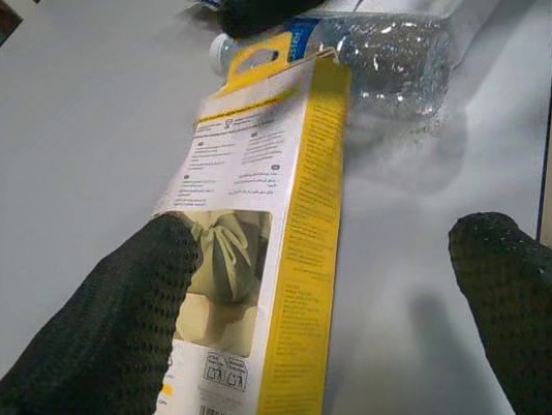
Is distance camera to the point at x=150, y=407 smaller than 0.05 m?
nope
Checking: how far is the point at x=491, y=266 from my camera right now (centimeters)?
8.2 cm
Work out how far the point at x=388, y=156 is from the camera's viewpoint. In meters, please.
0.193 m
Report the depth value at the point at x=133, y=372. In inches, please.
2.7 in
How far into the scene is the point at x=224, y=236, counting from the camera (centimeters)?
18.2 cm
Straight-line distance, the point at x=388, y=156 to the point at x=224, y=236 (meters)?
0.083 m
